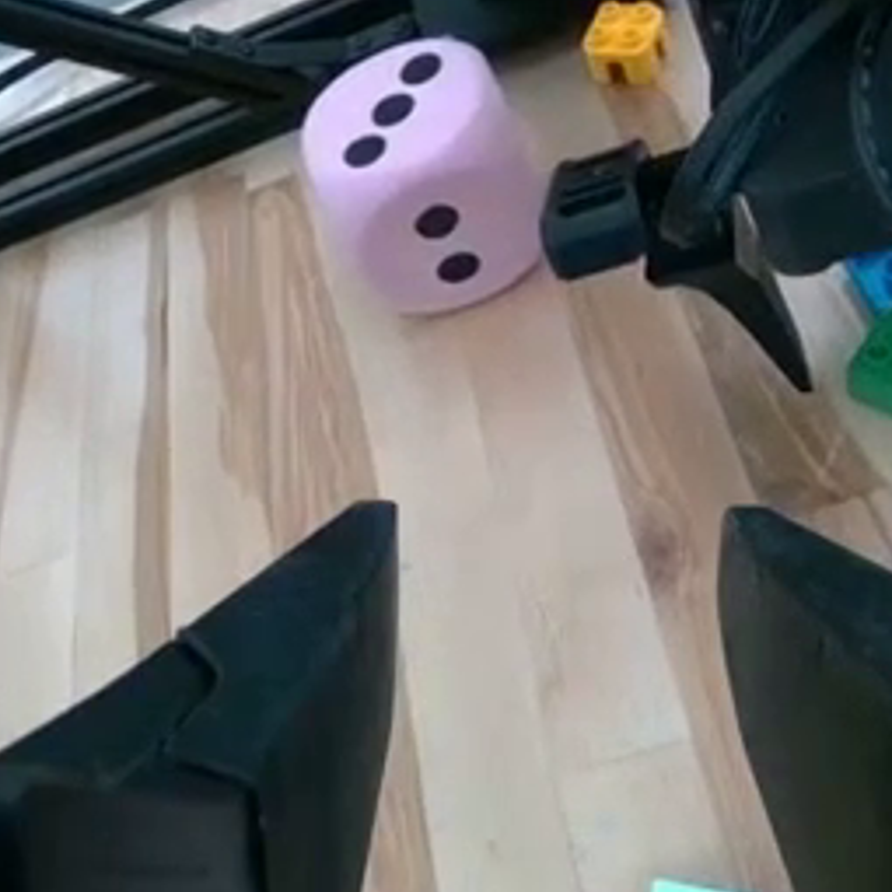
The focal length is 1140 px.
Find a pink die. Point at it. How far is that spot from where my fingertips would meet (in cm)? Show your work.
Where the fingertips would meet: pixel (570, 550), depth ≈ 10.9 cm
Pink die: pixel (428, 180), depth ≈ 41.5 cm
Ahead = object depth − fingertip depth = 41.5 − 10.9 = 30.6 cm
Right of the fingertips ≈ -2.2 cm
Down from the fingertips ≈ -8.3 cm
Straight-line distance = √(ahead² + right² + down²) = √(30.6² + (-2.2)² + (-8.3)²) = 31.8 cm
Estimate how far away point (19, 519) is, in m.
0.49
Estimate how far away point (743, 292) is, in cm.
35.3
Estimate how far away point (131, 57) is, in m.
0.53
